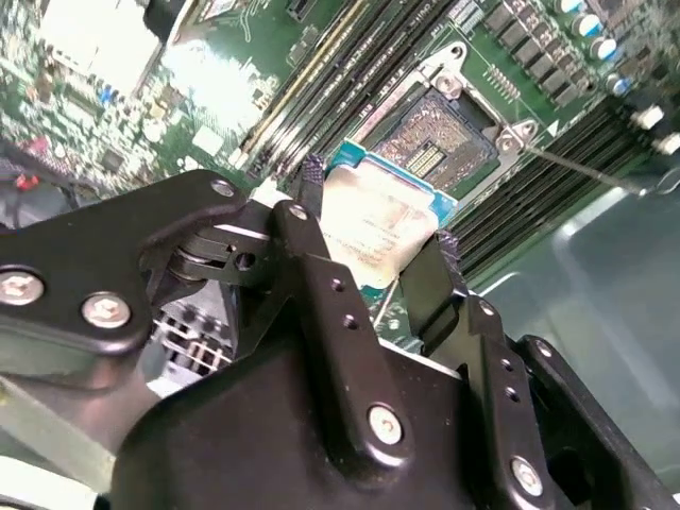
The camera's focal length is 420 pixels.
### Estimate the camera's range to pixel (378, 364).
~7 centimeters

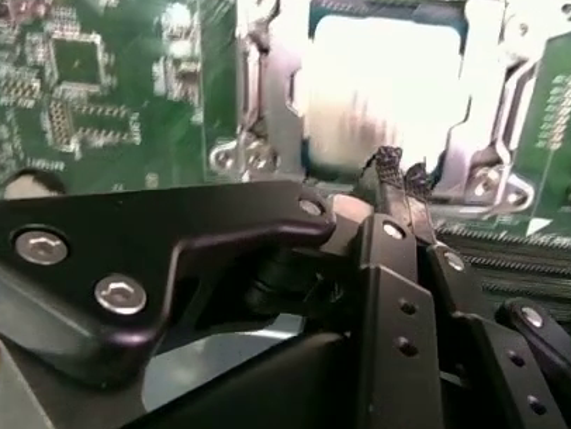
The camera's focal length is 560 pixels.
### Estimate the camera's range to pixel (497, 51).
~15 centimeters

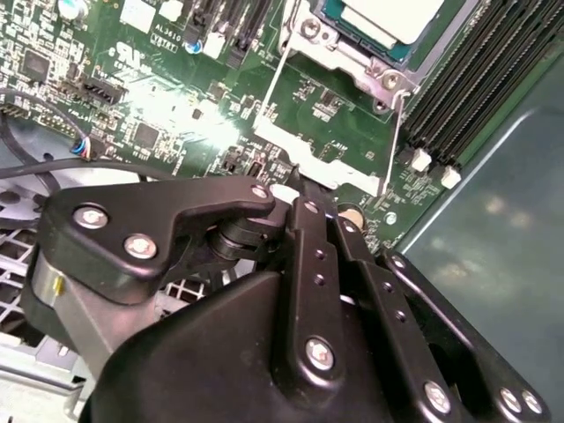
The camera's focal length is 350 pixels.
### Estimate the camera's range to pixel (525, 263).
~17 centimeters

